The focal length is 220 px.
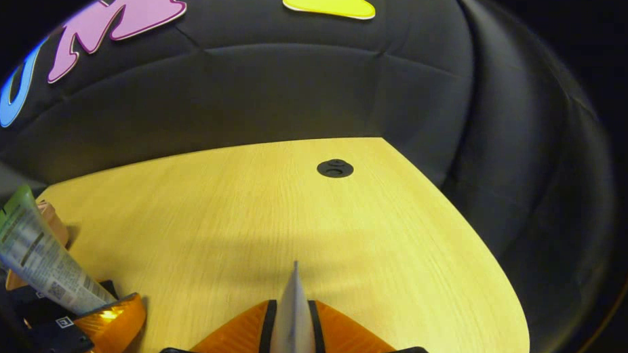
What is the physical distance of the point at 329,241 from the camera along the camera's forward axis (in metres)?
0.205

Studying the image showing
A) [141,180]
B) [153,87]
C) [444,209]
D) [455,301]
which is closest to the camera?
[455,301]

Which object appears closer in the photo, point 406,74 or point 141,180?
point 141,180

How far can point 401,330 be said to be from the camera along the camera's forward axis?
11.5cm

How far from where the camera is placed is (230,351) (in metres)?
0.058

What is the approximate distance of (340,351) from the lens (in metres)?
0.064

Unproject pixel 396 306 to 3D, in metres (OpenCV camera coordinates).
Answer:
(0.071, 0.113, 0.136)

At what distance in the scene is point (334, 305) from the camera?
0.463 ft

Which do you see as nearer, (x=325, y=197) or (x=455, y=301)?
(x=455, y=301)

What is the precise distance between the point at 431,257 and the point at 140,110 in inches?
20.60

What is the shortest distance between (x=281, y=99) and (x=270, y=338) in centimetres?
39.0

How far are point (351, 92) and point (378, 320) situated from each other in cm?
40.4

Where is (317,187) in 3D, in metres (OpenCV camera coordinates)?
(0.004, 0.016, 0.292)

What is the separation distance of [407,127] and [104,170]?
29.58 inches

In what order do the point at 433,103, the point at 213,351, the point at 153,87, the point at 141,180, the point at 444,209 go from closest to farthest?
the point at 213,351 < the point at 444,209 < the point at 153,87 < the point at 141,180 < the point at 433,103

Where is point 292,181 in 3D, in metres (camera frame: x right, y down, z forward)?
(-0.030, 0.007, 0.306)

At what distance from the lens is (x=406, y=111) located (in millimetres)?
429

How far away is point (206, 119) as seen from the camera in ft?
1.195

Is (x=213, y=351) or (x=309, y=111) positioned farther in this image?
(x=309, y=111)

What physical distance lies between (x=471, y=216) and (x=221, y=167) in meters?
0.591

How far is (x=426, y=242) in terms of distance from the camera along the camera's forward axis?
199 mm

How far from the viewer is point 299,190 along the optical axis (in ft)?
0.938

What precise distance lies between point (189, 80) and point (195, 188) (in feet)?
0.721
